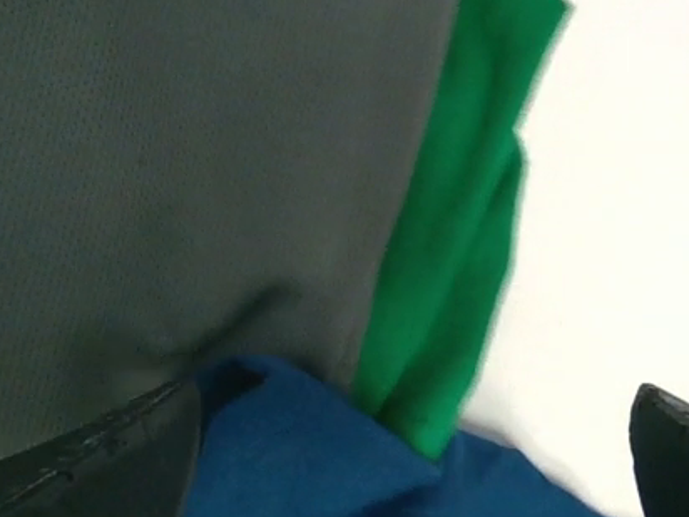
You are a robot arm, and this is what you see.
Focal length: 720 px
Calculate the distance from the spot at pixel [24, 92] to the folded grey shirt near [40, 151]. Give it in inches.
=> around 0.4 in
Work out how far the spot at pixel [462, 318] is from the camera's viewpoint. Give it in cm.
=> around 19.0 cm
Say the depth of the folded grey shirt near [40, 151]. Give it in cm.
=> around 13.7 cm
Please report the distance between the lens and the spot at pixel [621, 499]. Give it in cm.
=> around 25.8 cm
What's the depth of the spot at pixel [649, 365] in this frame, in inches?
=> around 10.2 in
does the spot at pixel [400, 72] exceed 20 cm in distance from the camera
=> no
